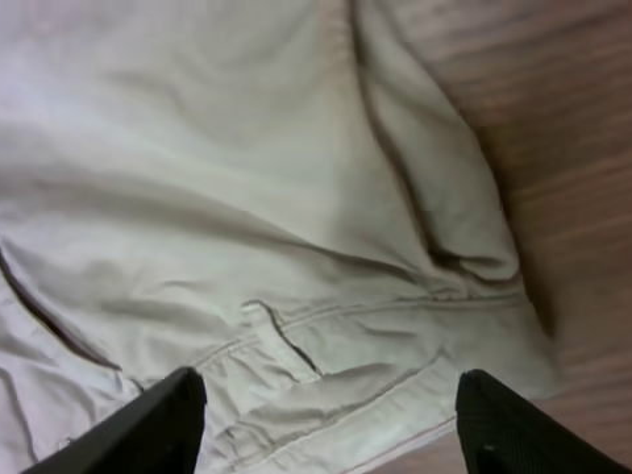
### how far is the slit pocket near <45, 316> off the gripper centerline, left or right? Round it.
17 centimetres left

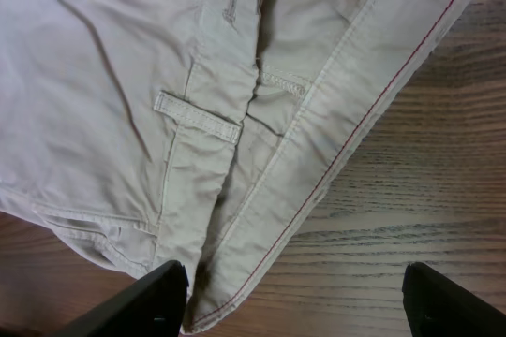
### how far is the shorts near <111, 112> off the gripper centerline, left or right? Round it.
14 centimetres left

